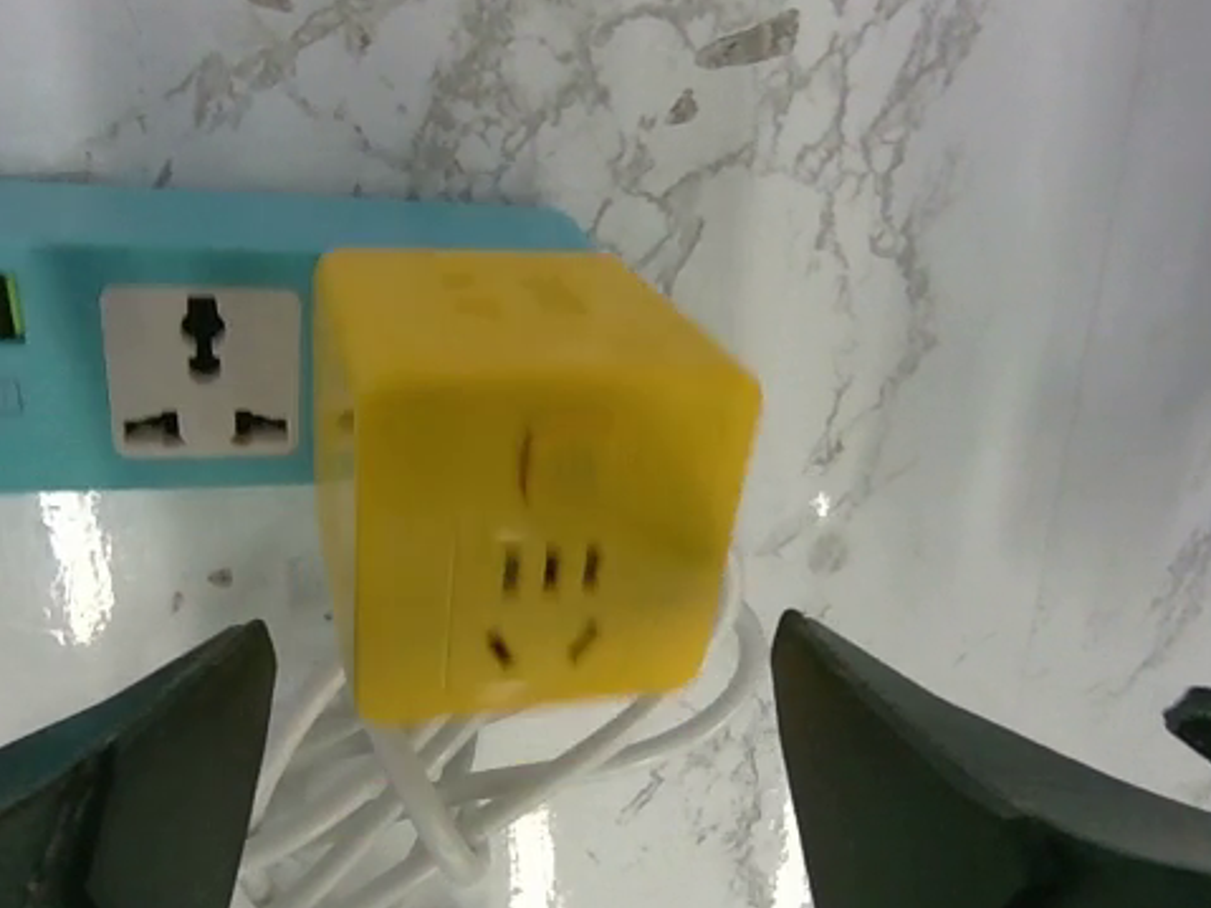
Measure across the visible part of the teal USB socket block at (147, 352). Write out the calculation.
True span: about 5.7 cm
Edges: (147, 190), (147, 486)
Span in pixels = 486 - 190 = 296 px
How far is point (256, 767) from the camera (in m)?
0.14
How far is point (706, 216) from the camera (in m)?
0.23
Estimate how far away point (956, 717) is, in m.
0.10
